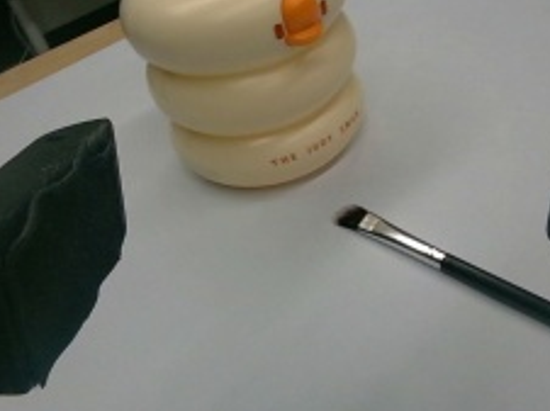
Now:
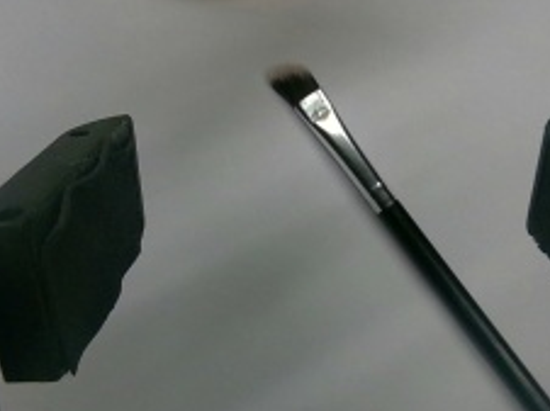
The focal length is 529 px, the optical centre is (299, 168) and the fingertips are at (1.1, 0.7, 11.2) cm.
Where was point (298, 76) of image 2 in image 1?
[353, 211]
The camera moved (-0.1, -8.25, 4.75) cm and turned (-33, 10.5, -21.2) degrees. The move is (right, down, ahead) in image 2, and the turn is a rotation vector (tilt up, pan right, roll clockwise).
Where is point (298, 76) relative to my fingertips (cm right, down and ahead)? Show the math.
In image 1: (353, 211)
Lens distortion: small
Corrected for the turn = (353, 211) rotated by (33, -10.5, 21.2) degrees = (297, -110)
Disparity in y = -110 - 76 = -186 px
Pixels from centre = -110 - 168 = -278 px
Depth = (focal length * move down - pixels from centre * move ahead) / disparity = (529 * (-8.25) - (-278) * 4.75) / (-186) = (-4364.25 - (-1320.5)) / (-186) = -3043.75 / (-186) = 16.4 cm
Right of the camera = (x - centre x) * depth / focal length = (298 - 299) * 16.4 / 529 = 0.0 cm
Down from the camera = (y - centre y) * depth / focal length = (76 - 168) * 16.4 / 529 = -2.9 cm
Offset = (right, down, depth) - fingertips = (0.0, -2.9, 16.4) - (1.1, 0.7, 11.2) = (-1.1, -3.6, 5.2) cm
Is that point where the fingertips would close? no
